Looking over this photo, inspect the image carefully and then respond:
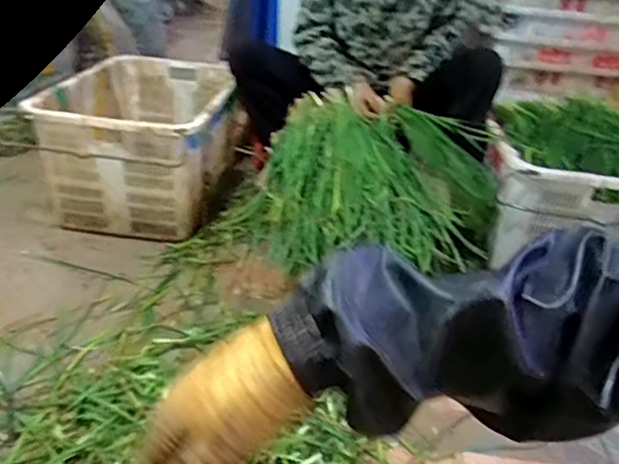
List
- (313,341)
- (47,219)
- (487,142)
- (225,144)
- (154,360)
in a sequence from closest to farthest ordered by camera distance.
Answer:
(313,341)
(154,360)
(487,142)
(47,219)
(225,144)

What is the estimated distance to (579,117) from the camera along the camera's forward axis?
150.7cm

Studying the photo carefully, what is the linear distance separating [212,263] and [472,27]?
114.3 cm

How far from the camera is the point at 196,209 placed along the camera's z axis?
1558 mm

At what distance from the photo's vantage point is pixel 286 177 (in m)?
1.188

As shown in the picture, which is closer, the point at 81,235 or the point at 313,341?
the point at 313,341

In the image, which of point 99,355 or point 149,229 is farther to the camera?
point 149,229

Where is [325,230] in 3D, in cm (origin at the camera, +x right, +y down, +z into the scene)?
(3.2, -0.3, 106.9)

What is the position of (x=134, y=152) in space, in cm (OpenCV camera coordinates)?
(-44.3, -20.0, 139.5)

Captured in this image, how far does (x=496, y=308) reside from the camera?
0.268 meters

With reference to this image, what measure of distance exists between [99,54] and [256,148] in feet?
3.507

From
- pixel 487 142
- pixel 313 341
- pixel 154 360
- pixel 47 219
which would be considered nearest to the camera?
pixel 313 341

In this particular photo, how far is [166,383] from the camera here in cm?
102.2

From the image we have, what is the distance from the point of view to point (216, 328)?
1174 millimetres

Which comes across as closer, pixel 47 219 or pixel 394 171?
pixel 394 171

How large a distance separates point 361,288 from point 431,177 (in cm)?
105.8

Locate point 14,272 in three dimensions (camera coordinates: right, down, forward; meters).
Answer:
(-0.734, 0.100, 1.371)

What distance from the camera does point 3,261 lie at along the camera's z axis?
1388 mm

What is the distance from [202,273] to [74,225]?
42.4 centimetres

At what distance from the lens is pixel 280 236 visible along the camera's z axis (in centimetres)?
108.2

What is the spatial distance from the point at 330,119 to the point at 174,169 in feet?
1.472

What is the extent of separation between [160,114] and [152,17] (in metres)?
0.880

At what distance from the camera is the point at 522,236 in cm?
136.4
